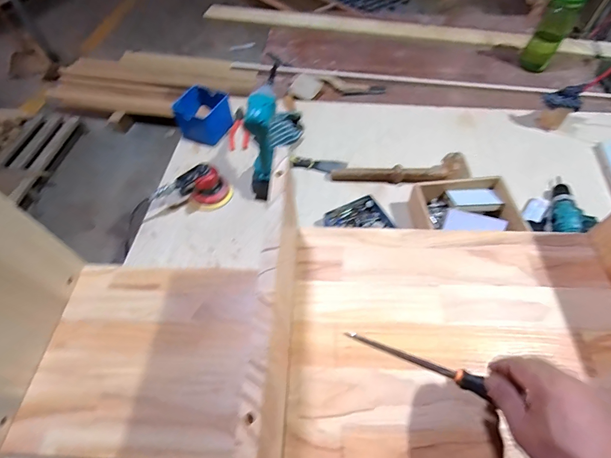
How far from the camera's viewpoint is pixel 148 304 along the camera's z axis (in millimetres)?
669

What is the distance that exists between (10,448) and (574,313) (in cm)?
87.9

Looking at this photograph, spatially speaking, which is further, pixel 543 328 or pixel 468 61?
pixel 468 61

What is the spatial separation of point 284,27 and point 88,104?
1439mm

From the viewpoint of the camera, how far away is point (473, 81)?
1.121 metres

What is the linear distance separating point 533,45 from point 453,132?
44.9 centimetres

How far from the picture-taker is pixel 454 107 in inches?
41.97

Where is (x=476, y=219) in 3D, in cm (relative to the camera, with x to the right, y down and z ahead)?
(38.7, -2.1, 75.7)

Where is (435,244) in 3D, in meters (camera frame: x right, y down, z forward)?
(0.209, 0.024, 0.541)

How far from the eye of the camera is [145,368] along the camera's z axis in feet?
1.944

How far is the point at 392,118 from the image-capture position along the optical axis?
1033 millimetres

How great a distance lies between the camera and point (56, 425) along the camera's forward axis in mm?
545

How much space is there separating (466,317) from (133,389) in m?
0.552

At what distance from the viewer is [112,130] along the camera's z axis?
2.113m

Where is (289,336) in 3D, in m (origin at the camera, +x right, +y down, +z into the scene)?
(-0.023, 0.149, 0.464)

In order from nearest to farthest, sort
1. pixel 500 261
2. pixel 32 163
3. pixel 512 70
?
pixel 500 261 < pixel 512 70 < pixel 32 163

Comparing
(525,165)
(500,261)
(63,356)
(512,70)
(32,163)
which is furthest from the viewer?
(32,163)

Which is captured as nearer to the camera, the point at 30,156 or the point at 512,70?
the point at 512,70

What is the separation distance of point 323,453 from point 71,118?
7.835 ft

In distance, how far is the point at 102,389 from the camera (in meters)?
0.573

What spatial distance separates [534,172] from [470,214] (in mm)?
297

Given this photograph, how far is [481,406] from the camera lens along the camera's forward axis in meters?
0.415

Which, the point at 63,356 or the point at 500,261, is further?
the point at 63,356
